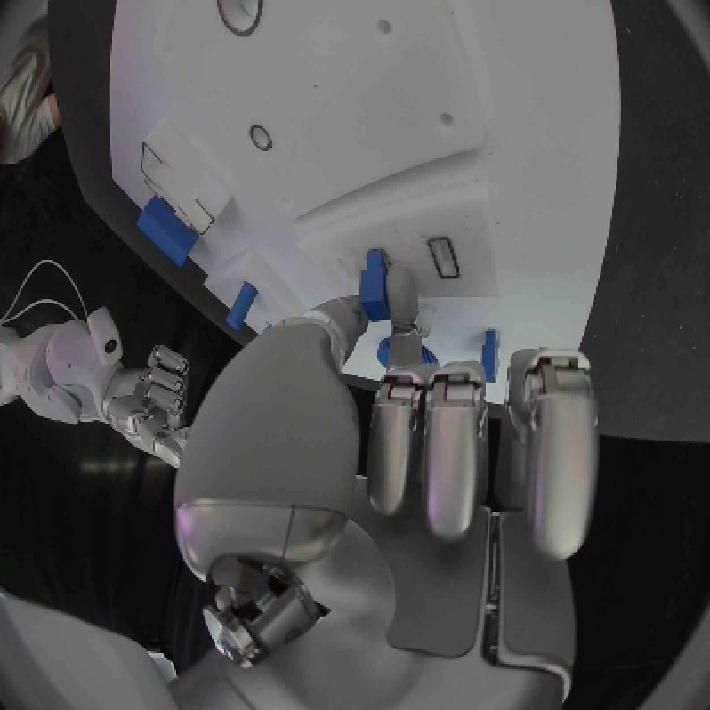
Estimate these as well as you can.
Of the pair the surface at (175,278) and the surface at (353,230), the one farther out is the surface at (175,278).
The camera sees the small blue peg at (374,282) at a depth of 110 millimetres.
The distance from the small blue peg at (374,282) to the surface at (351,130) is 55 millimetres.
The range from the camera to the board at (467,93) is 46 millimetres.
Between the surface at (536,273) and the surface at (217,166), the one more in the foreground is the surface at (536,273).
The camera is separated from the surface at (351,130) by 68 millimetres.
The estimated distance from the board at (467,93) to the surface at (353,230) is 71 millimetres.
